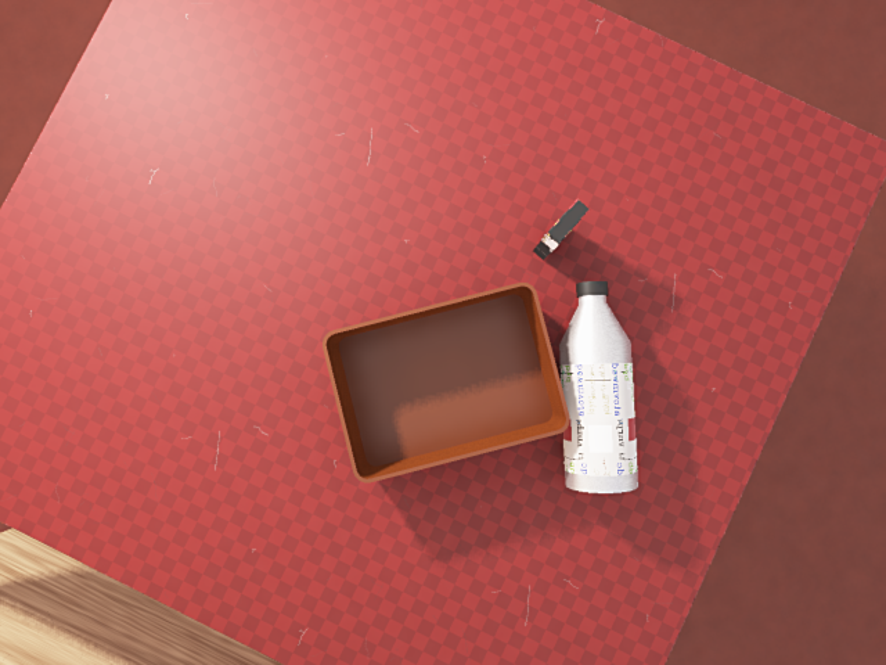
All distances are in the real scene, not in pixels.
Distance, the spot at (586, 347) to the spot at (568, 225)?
Approximately 4.4 in.

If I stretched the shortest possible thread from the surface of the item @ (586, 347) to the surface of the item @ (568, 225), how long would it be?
Approximately 1.5 in.

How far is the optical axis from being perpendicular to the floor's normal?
Approximately 87 degrees.

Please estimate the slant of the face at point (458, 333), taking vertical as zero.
Approximately 90 degrees.

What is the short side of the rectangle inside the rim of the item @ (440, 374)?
Approximately 5.2 in.

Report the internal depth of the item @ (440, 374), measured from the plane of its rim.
Approximately 2.6 in.

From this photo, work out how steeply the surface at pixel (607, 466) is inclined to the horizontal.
Approximately 4 degrees.

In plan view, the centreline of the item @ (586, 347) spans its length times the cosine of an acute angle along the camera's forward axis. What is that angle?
Approximately 3 degrees.

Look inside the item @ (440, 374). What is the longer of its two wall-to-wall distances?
Approximately 7.6 in.

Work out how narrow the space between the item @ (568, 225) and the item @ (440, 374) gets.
Approximately 1.6 in.

